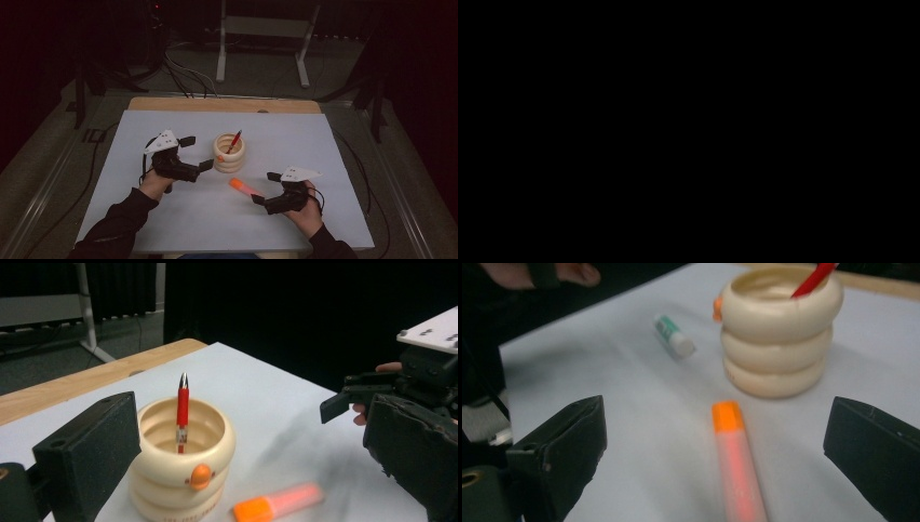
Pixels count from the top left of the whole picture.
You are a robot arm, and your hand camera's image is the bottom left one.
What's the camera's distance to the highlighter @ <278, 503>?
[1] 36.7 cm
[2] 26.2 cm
[2] 26.2 cm
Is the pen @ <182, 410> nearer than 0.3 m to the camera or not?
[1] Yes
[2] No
[1] Yes
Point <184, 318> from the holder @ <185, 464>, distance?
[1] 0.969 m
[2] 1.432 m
[2] 1.432 m
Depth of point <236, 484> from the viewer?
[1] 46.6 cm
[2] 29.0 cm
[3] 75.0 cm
[2] 29.0 cm
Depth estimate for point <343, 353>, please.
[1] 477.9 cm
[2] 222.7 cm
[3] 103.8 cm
[3] 103.8 cm
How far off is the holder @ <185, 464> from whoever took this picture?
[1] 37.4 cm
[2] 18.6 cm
[2] 18.6 cm
